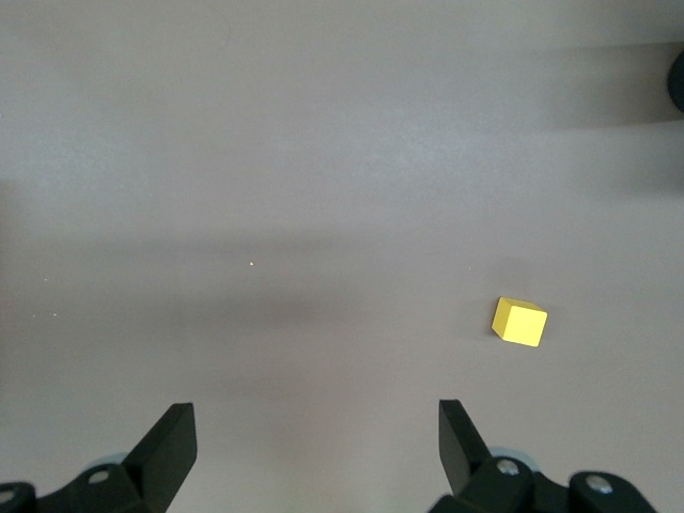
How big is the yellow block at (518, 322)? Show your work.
Actual span ≈ 5.6 cm
Edges: (514, 342), (524, 302)
Apparent span = sqrt((524 - 514)^2 + (342 - 302)^2) = 41 px
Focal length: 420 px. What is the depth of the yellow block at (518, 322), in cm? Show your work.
Depth = focal length * actual span / apparent span = 420 * 5.6 / 41 = 57.4 cm
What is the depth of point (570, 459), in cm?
62.8
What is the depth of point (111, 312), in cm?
61.8
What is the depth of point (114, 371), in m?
0.634
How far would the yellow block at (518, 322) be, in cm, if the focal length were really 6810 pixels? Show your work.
Depth = focal length * actual span / apparent span = 6810 * 5.6 / 41 = 930.1 cm
